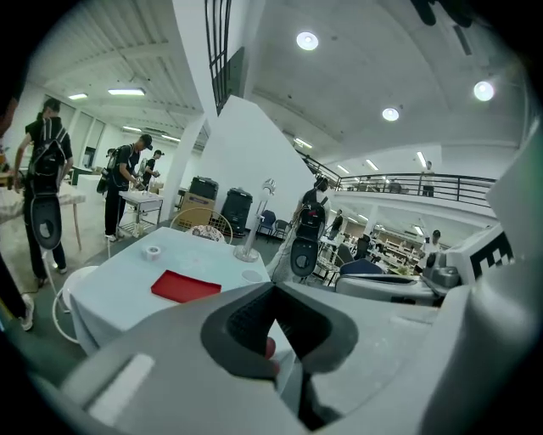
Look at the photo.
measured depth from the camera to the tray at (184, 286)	1.1 ft
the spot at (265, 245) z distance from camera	9.7 ft
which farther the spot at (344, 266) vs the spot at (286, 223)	The spot at (286, 223)
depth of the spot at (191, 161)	12.2 ft
